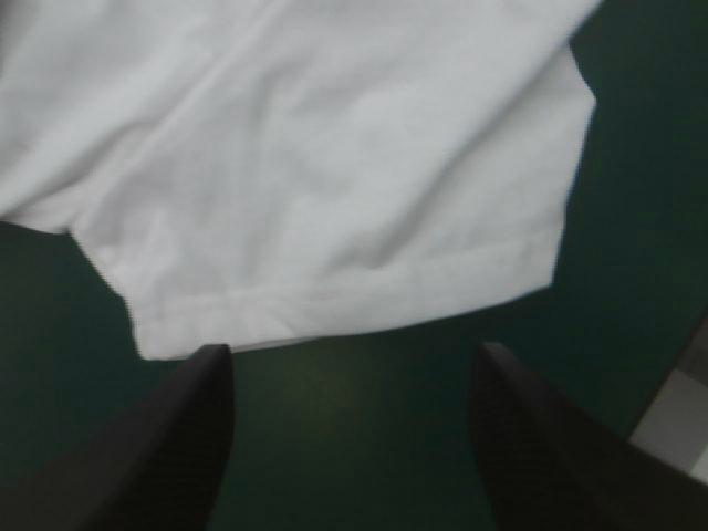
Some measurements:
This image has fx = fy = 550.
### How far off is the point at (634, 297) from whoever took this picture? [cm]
21.4

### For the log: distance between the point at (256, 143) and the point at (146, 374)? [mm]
107

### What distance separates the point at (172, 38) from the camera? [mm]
201

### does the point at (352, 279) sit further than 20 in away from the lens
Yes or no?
No

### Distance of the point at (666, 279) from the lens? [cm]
21.2

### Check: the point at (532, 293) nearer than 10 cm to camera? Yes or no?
No

